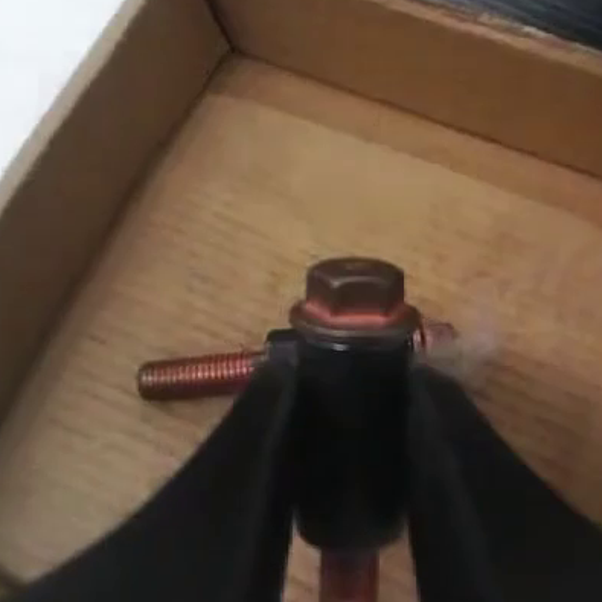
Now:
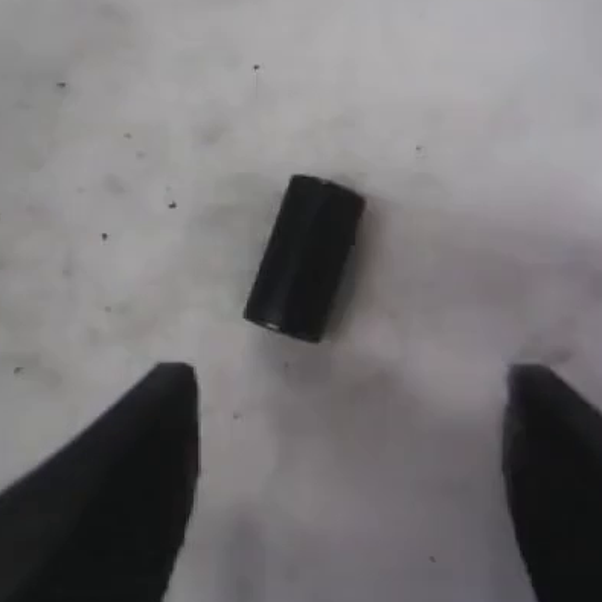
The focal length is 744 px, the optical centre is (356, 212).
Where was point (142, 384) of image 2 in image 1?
on the gripper
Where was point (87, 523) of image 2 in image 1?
on the gripper
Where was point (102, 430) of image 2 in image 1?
on the gripper
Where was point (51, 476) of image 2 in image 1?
on the gripper
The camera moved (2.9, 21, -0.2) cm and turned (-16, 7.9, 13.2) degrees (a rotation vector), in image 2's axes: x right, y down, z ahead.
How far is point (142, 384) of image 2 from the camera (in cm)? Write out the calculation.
In image 1: it moves with the camera, so can't triangulate
Depth by eye ≈ 10.6 cm
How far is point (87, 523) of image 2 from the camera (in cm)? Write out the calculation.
In image 1: it moves with the camera, so can't triangulate
Depth by eye ≈ 7.3 cm
